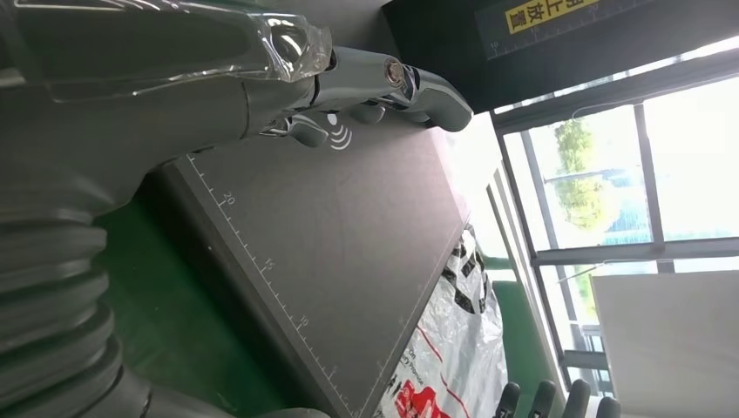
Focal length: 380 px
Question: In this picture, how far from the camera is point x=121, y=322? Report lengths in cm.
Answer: 21

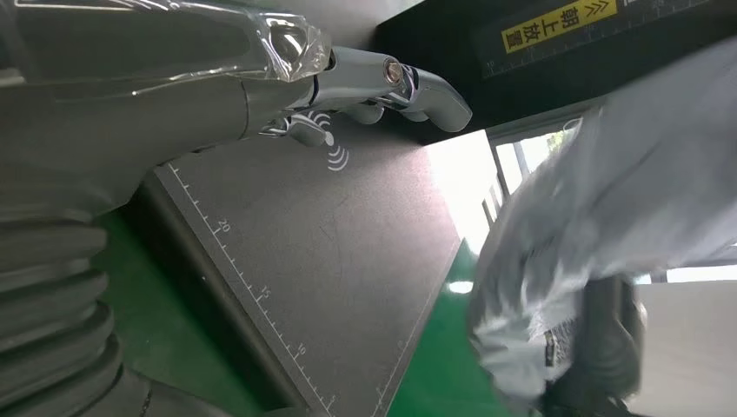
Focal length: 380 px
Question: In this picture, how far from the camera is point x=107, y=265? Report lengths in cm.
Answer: 20

